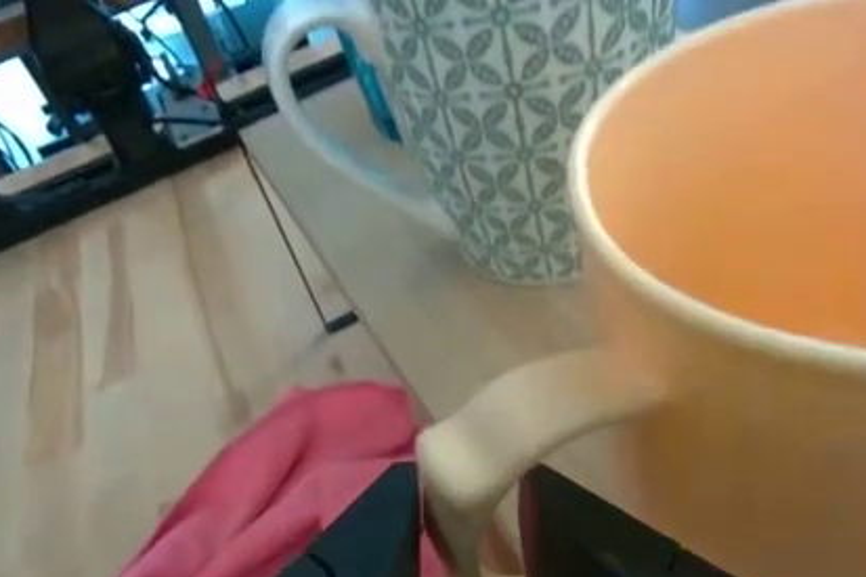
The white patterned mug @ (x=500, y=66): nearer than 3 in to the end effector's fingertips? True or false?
false
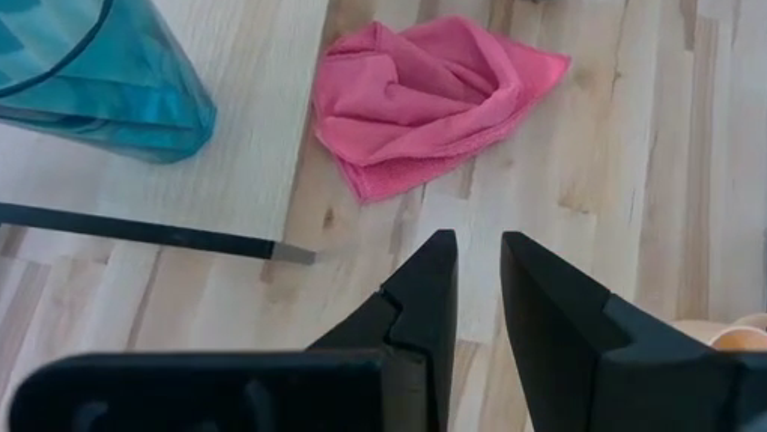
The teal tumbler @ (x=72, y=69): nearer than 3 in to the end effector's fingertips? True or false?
false
